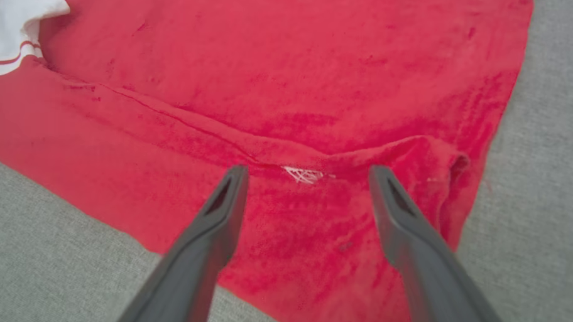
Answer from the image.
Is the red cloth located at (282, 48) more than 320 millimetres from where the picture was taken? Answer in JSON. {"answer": false}
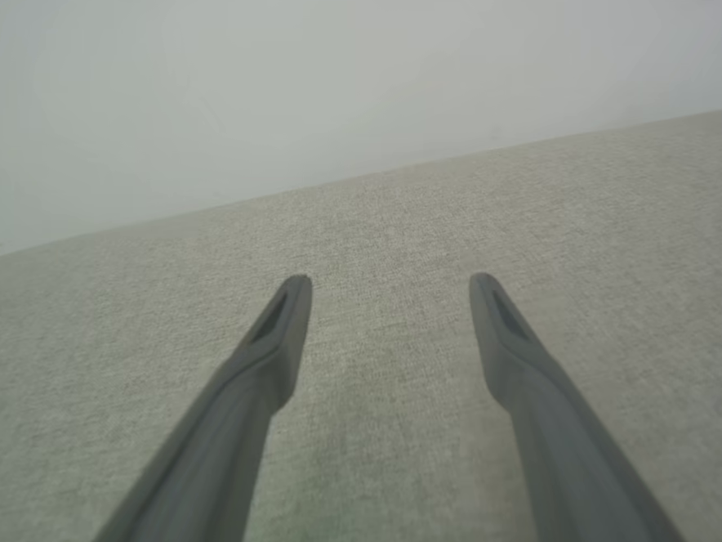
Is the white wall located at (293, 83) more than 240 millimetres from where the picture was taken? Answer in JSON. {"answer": true}
